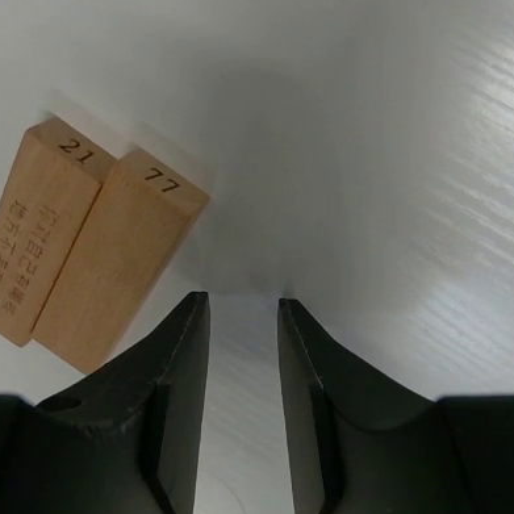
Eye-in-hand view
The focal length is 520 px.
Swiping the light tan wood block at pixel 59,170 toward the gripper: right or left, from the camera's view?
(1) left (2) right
(2) right
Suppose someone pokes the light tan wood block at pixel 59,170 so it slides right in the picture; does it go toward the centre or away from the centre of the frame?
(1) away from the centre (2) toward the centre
(2) toward the centre
